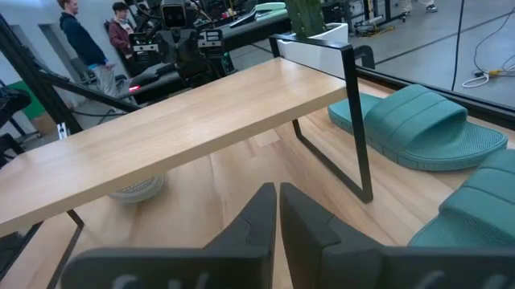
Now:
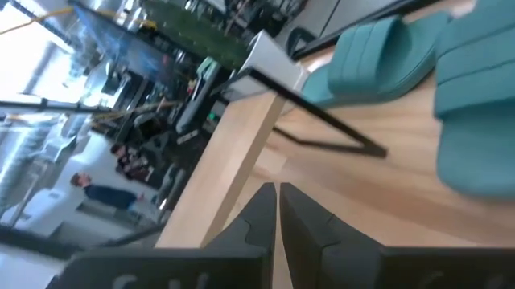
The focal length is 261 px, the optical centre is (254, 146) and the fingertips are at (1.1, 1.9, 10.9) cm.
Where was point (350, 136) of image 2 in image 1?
[359, 171]
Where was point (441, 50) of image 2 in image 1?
[491, 163]
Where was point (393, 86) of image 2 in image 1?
[416, 157]
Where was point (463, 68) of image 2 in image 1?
[498, 190]
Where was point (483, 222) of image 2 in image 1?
out of view
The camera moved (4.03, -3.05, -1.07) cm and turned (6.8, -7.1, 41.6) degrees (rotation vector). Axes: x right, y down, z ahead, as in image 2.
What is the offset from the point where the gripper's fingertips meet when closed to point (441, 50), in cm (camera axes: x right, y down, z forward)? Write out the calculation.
Match in image 1: (491, 163)
Lens distortion: small
Without the rotation = (491, 163) rotated by (-6.8, 7.1, -41.6) degrees = (503, 5)
Shift in x = 503 − 441 = 62 px
Pixels from centre = 503 − 254 = 249 px
Depth = (focal length × move right − pixels from centre × move ahead) ÷ shift = (261 × 4.03 − 249 × (-1.07)) ÷ 62 = (1051.83 − (-266.43)) ÷ 62 = 1318.26 ÷ 62 = 21.3 cm
Right of the camera ≈ 15.4 cm
Down from the camera ≈ -8.0 cm
Offset = (right, down, depth) − fingertips = (15.4, -8.0, 21.3) − (1.1, 1.9, 10.9) = (14.3, -9.9, 10.4) cm
Between the fingers? no
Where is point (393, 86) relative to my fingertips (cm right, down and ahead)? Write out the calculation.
Match in image 1: (416, 157)
Lens distortion: small
Without the rotation = (416, 157) rotated by (-6.8, 7.1, -41.6) degrees = (433, 57)
Shift in x = 433 − 393 = 40 px
Pixels from centre = 433 − 254 = 179 px
Depth = (focal length × move right − pixels from centre × move ahead) ÷ shift = (261 × 4.03 − 179 × (-1.07)) ÷ 40 = (1051.83 − (-191.53)) ÷ 40 = 1243.36 ÷ 40 = 31.1 cm
Right of the camera ≈ 16.8 cm
Down from the camera ≈ -7.2 cm
Offset = (right, down, depth) − fingertips = (16.8, -7.2, 31.1) − (1.1, 1.9, 10.9) = (15.7, -9.1, 20.2) cm
Between the fingers? no
